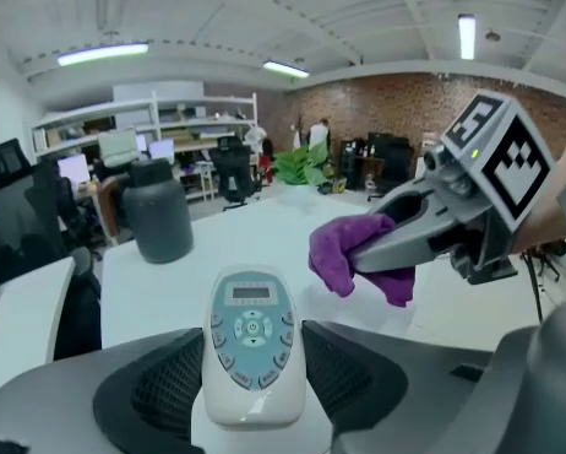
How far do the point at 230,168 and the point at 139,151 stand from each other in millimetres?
1015

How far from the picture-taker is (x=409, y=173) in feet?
10.730

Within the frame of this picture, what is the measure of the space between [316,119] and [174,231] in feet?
16.220

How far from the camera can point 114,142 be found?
0.989 m

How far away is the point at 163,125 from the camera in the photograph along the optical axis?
2351mm

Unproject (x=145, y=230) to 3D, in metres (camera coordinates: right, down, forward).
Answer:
(-0.274, 0.005, 0.309)

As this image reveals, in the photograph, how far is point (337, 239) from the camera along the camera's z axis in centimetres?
16.8

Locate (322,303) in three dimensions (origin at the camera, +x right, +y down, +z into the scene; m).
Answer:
(0.065, 0.121, 0.284)

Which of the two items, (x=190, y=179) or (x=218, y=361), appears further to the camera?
(x=190, y=179)

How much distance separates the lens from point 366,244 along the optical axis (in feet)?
0.538

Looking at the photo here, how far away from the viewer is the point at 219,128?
3262 millimetres

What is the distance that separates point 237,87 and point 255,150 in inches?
76.18

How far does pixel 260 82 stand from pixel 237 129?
1.459 m

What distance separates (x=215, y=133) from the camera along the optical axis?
3.124 metres

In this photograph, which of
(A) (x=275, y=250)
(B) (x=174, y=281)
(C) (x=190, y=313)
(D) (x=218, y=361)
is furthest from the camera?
(A) (x=275, y=250)

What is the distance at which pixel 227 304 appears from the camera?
0.098 m

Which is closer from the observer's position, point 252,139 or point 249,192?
point 249,192

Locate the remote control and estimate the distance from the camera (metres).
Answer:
(254, 328), 0.092 metres
